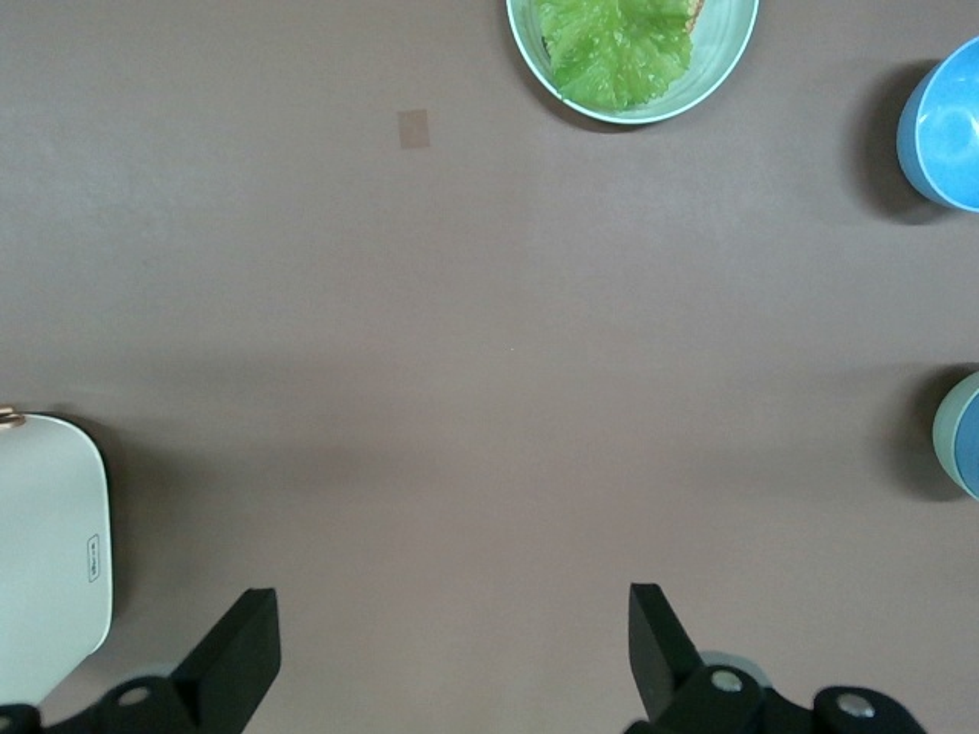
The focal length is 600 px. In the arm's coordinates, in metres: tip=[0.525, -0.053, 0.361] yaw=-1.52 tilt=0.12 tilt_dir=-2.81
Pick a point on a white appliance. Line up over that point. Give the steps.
White appliance: at (55, 543)
Spot straight below the gripper: (468, 362)
Error right in the image ~ -0.324 m
Error up in the image ~ -0.120 m
Image right, in the arm's axes = (cos(yaw), sin(yaw)) = (cos(-1.52), sin(-1.52)) = (0.051, -0.999)
Image up, in the arm's axes = (-sin(yaw), cos(yaw)) = (0.999, 0.051)
Move = error right * image right + error up * image up = -0.324 * (0.051, -0.999) + (-0.120) * (0.999, 0.051) = (-0.136, 0.318) m
New position = tip + move = (0.525, -0.053) + (-0.136, 0.318) = (0.389, 0.265) m
Length of the move = sqrt((-0.136)**2 + 0.318**2) = 0.346 m
Lined up to begin with (within 0.02 m)? 0.346 >= 0.02, so no
